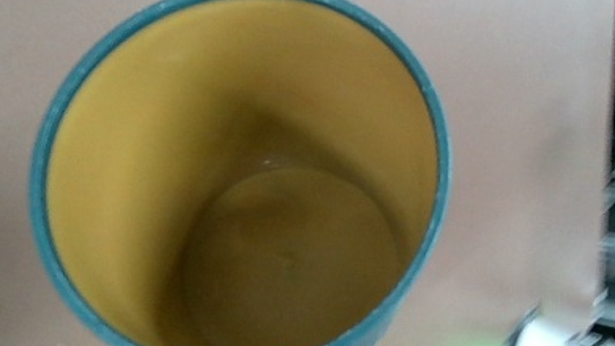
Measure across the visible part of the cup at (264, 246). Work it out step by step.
Real span ~ 7.4 cm
Opposite edges: (33, 164), (401, 295)
Apparent span = sqrt((401 - 33)**2 + (295 - 164)**2) = 391 px
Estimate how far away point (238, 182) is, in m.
0.208
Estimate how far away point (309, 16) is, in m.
0.136
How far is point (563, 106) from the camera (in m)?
1.298
